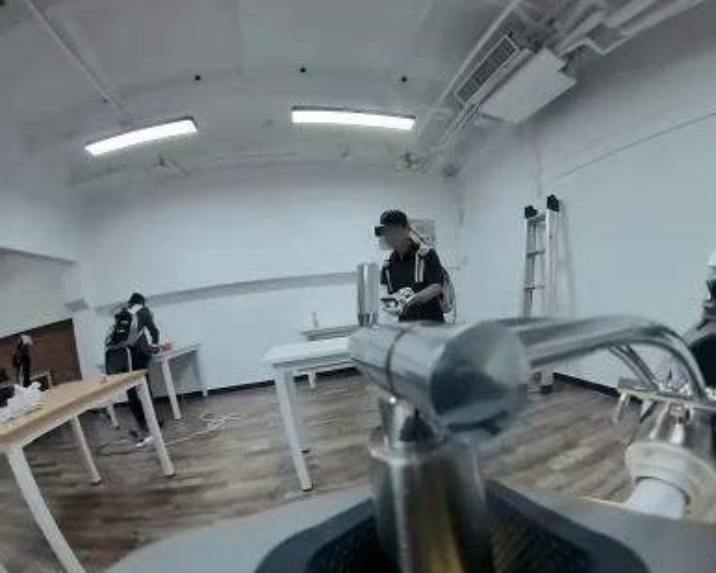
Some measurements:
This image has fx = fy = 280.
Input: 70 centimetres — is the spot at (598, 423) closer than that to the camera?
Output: no
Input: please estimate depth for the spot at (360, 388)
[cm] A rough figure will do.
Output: 326
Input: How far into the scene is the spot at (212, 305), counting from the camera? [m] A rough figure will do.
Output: 4.03
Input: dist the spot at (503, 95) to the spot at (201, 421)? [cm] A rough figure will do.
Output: 447
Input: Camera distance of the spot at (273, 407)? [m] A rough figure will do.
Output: 3.01
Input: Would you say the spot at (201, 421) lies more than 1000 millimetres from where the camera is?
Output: yes
